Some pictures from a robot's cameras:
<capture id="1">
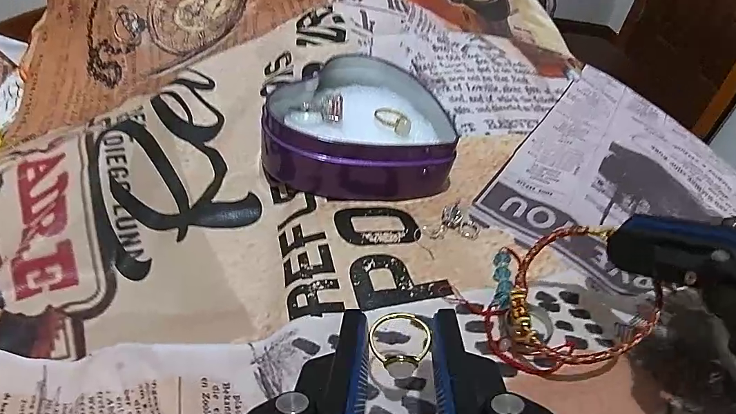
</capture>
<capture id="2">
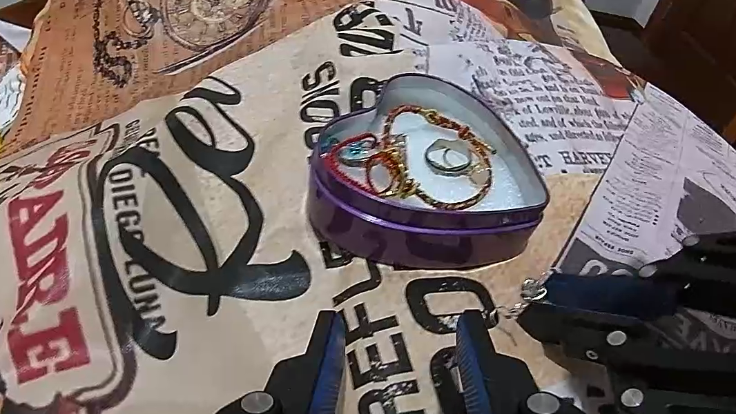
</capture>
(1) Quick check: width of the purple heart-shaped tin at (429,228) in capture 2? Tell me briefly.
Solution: 9.8 cm or so.
